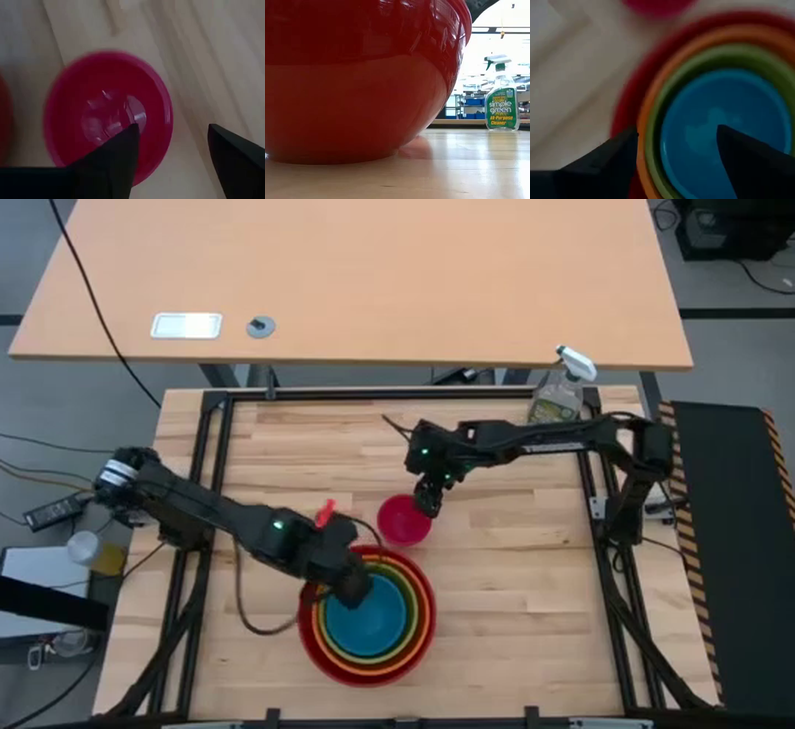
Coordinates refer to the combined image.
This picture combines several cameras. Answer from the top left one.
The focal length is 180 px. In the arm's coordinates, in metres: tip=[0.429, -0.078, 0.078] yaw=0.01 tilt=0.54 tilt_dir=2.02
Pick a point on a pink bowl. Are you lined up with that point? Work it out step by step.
Pink bowl: at (108, 112)
Going straight down, the gripper lands at: (183, 127)
Error right in the picture ~ -0.078 m
Error up in the picture ~ 0.015 m
Picture right, in the arm's axes = (cos(yaw), sin(yaw)) = (cos(0.01), sin(0.01)) = (1.000, 0.010)
Picture up, in the arm's axes = (-sin(yaw), cos(yaw)) = (-0.010, 1.000)
Move = error right * picture right + error up * picture up = -0.078 * (1.000, 0.010) + 0.015 * (-0.010, 1.000) = (-0.078, 0.014) m
Target = tip + move = (0.429, -0.078) + (-0.078, 0.014) = (0.351, -0.064) m
Length of the move = sqrt((-0.078)**2 + 0.014**2) = 0.079 m
Lined up (within 0.02 m)? 0.079 >= 0.02, so no
